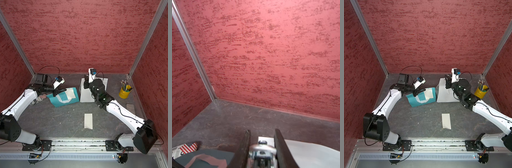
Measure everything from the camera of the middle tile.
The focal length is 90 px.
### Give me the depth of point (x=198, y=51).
66.2 centimetres

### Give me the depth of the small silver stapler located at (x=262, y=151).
6.9 centimetres

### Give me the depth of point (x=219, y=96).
83.1 centimetres

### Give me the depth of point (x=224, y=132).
53.0 centimetres

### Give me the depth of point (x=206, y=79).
75.8 centimetres

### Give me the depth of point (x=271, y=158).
6.2 centimetres

